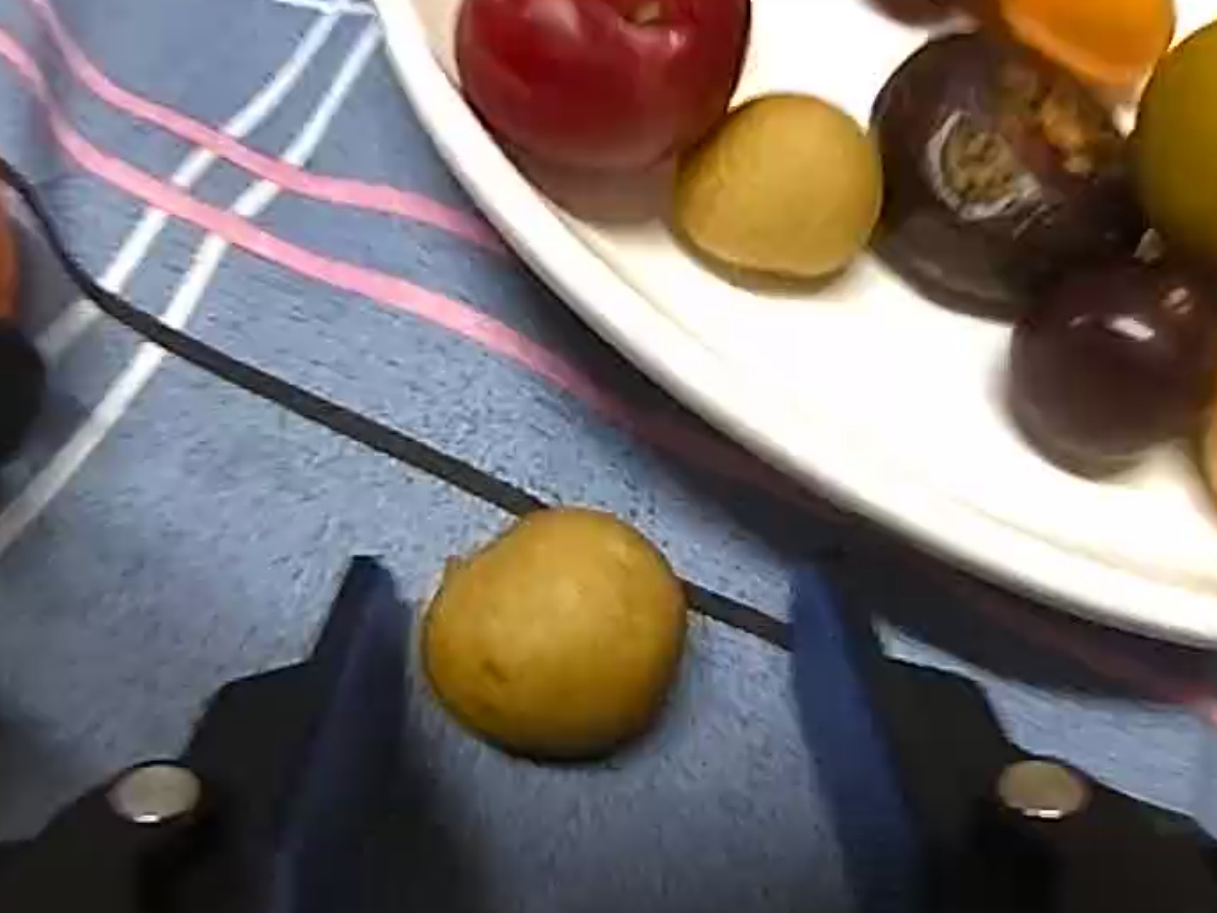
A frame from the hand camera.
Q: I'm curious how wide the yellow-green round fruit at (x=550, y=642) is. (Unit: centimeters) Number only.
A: 2.6
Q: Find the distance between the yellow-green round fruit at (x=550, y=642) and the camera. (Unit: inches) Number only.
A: 4.2
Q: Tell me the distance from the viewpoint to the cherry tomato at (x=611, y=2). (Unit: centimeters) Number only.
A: 12.7
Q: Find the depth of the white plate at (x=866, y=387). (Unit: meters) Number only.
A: 0.144
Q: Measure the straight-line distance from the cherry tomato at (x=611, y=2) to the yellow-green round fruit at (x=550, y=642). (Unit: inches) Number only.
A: 2.9
